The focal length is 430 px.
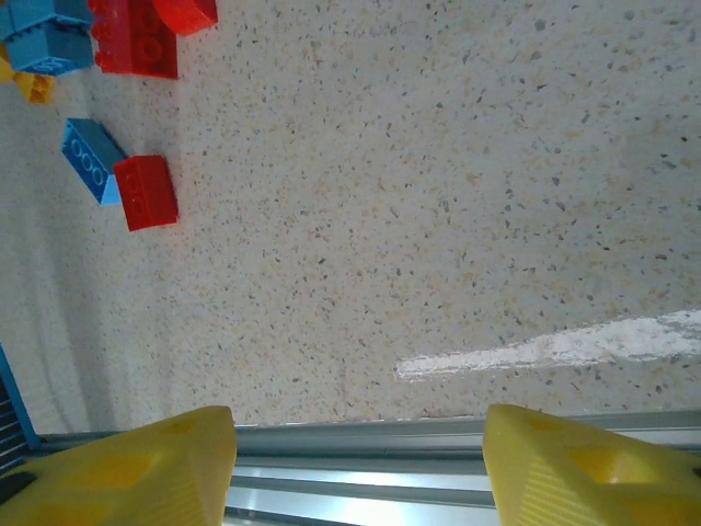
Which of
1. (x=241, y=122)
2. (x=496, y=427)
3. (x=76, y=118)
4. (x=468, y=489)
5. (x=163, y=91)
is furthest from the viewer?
(x=76, y=118)

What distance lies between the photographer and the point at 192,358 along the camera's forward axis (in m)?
0.340

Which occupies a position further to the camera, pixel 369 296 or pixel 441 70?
pixel 369 296

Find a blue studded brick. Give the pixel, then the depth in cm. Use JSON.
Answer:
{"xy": [90, 159], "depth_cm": 31.9}

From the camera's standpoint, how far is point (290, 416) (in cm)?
28.8

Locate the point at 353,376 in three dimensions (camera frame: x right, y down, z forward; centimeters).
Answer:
(0.1, 6.3, 24.9)

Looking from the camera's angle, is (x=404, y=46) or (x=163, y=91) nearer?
(x=404, y=46)

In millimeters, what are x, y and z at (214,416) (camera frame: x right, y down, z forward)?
(-27, 29, 83)

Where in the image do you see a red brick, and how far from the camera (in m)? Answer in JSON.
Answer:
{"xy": [145, 192], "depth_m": 0.285}

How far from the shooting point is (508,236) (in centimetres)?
18.2

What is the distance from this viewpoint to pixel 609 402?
0.174m

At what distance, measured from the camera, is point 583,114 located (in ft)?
0.514

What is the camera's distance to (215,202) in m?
0.281

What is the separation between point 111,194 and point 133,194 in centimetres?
3.5

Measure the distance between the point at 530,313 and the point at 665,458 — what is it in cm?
12.2

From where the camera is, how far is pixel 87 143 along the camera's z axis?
31.3 centimetres

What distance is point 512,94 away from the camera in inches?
6.64

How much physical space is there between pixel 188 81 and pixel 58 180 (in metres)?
0.218

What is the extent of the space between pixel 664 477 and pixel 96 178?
1.187 ft
